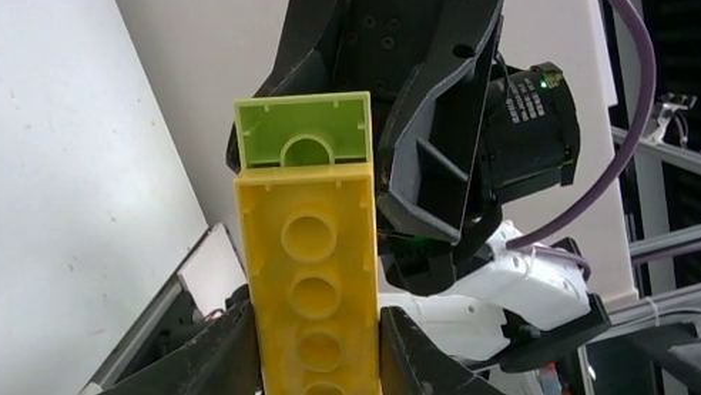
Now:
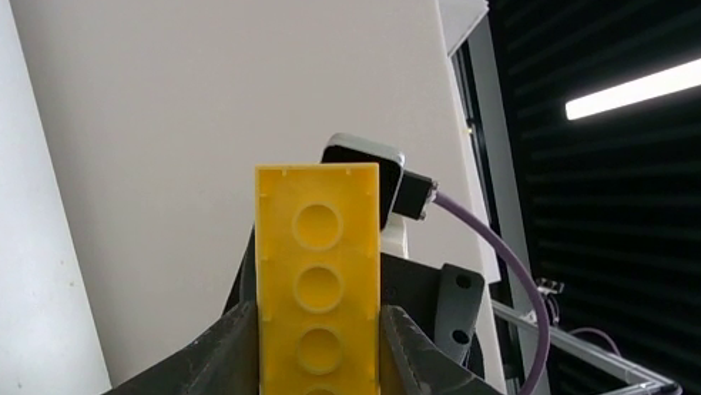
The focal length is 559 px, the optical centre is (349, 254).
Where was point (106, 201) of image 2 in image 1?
[175, 33]
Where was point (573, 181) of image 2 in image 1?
out of view
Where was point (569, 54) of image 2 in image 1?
out of view
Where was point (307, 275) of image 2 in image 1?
moved
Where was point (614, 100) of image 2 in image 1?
out of view
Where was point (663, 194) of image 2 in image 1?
out of view
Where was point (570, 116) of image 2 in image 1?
out of view
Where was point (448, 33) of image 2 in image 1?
out of view
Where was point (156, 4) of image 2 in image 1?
out of view
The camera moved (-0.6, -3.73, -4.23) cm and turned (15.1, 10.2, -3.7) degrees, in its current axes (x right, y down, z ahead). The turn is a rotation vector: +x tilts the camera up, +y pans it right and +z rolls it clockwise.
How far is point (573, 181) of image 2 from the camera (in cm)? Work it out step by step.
In image 1: out of view, so can't triangulate
Depth by eye ≈ 306.5 cm
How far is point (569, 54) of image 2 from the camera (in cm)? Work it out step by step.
In image 1: out of view, so can't triangulate
Depth by eye ≈ 287.2 cm
